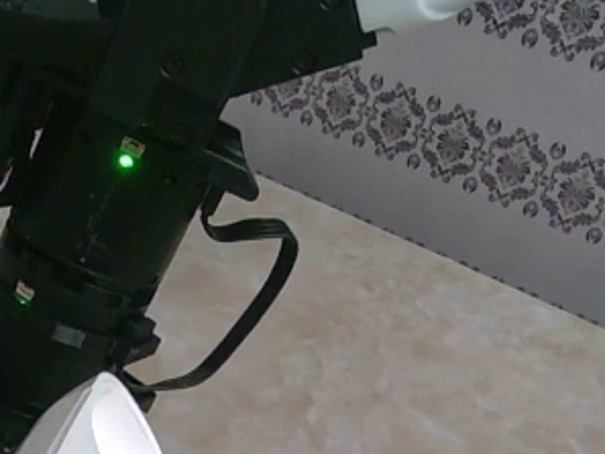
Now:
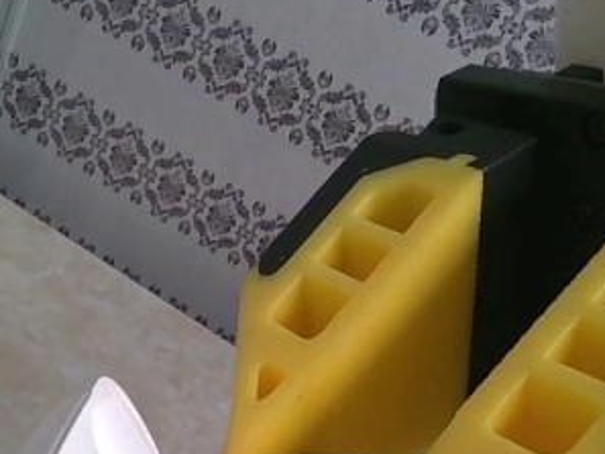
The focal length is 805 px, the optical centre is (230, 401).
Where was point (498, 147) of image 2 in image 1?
moved
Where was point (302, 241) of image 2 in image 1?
moved
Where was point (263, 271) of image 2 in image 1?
moved
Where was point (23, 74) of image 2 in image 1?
hidden
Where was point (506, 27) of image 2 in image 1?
out of view
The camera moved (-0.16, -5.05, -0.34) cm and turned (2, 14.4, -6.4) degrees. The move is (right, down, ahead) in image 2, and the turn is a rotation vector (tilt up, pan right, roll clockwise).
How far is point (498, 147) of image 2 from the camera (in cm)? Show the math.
In image 1: it moved, so can't triangulate
Depth by eye ≈ 13.7 cm
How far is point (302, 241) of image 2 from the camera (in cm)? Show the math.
In image 1: it moved, so can't triangulate
Depth by eye ≈ 13.7 cm
